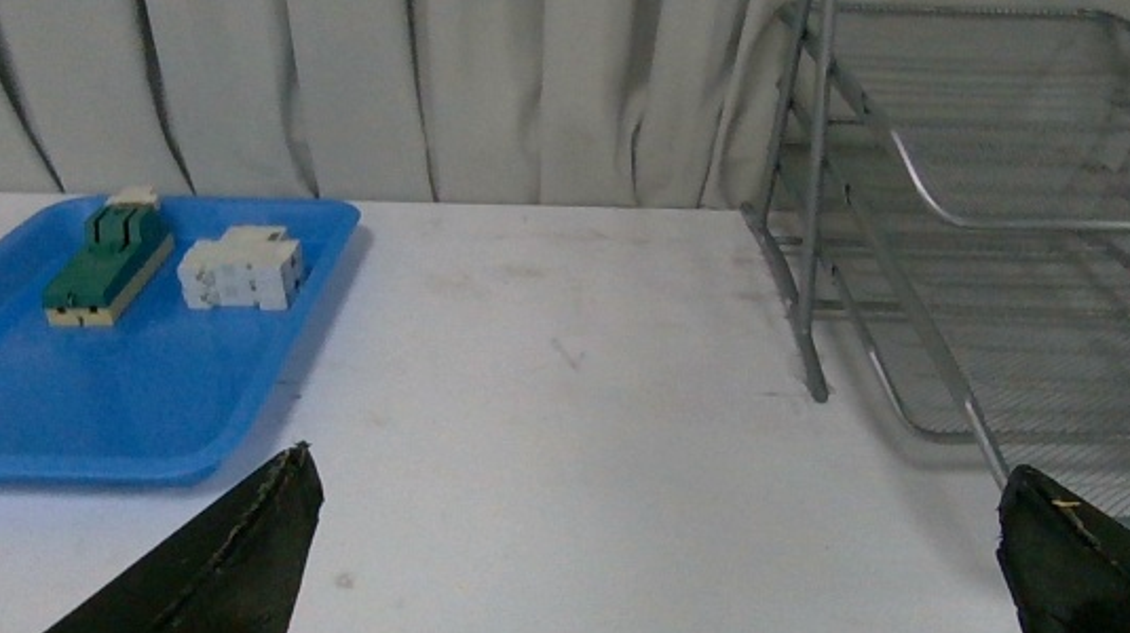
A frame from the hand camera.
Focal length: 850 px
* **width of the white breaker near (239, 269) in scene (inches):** 3.4
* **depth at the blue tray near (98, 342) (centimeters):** 57.1
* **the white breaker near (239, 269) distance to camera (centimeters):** 59.6
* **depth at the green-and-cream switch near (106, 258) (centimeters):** 61.5
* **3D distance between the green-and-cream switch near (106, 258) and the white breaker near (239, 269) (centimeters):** 10.9
